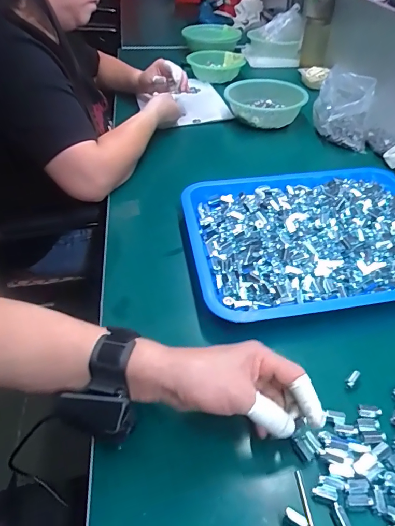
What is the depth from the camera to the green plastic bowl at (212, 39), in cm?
124.8
